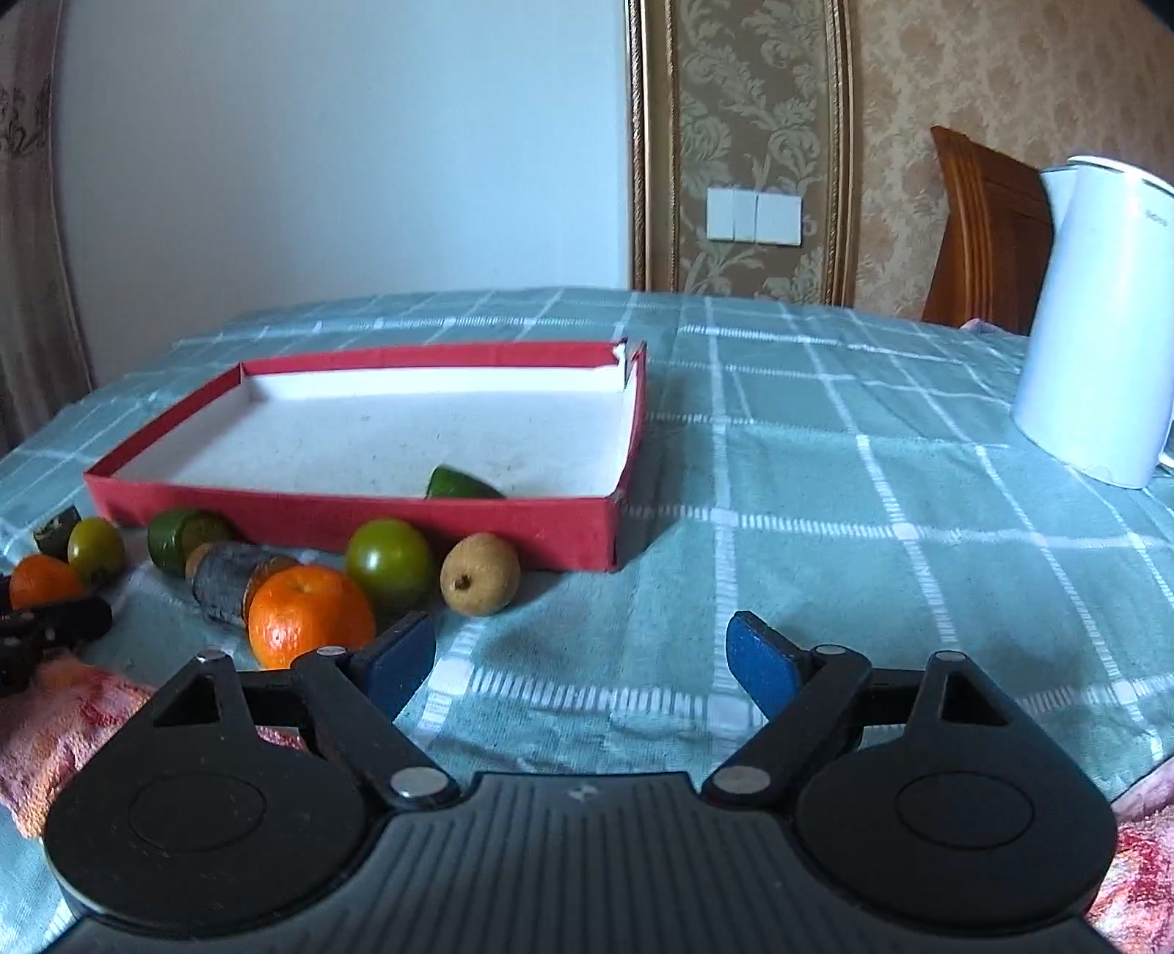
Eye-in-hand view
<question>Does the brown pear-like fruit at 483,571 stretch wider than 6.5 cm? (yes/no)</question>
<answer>no</answer>
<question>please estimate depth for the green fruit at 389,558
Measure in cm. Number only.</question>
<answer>18.0</answer>
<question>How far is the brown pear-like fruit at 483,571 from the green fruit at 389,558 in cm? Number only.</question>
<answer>3.3</answer>
